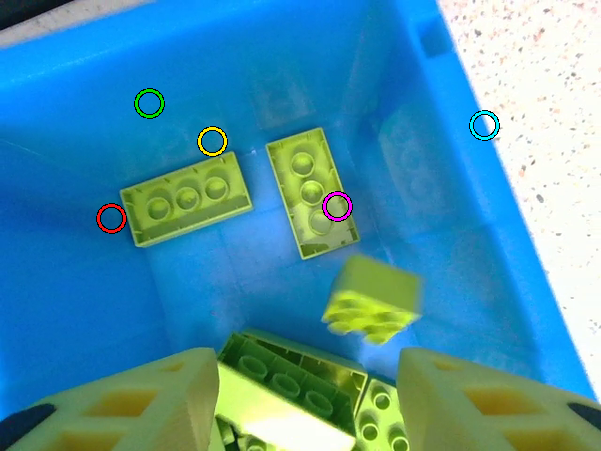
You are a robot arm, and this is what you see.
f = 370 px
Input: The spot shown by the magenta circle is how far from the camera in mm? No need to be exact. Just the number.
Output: 198
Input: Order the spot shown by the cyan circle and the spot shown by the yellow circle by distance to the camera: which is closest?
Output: spot shown by the cyan circle
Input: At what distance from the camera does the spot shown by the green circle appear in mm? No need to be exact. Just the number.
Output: 127
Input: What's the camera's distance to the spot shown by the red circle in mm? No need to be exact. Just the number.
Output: 180
